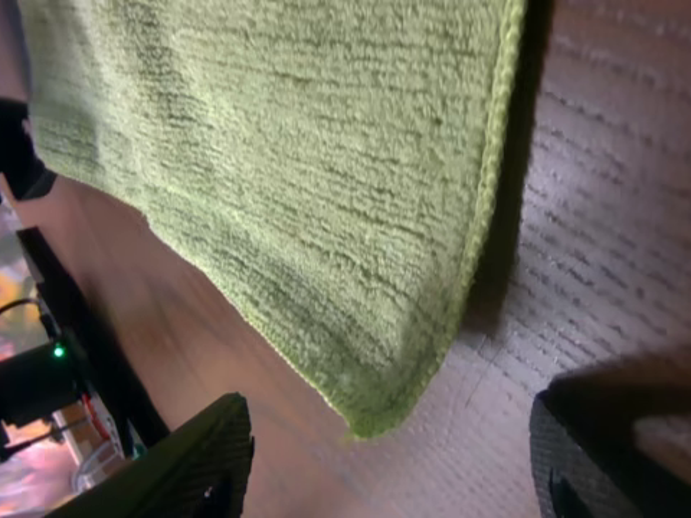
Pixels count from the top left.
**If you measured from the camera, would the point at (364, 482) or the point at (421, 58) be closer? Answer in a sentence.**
The point at (421, 58) is nearer the lens.

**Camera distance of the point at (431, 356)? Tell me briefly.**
9.9 cm.

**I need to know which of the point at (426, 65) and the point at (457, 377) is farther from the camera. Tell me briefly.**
Probably the point at (457, 377).

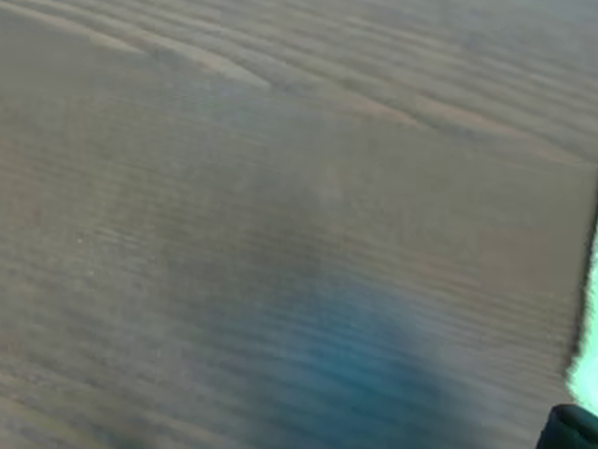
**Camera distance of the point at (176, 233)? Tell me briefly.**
25.0 cm.

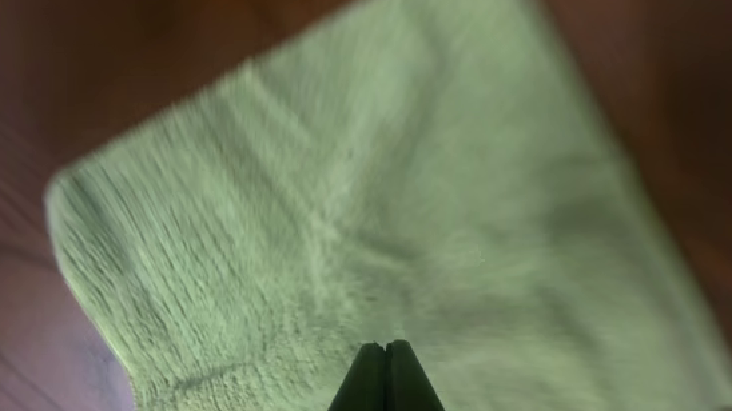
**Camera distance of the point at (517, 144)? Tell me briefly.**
23.7 cm.

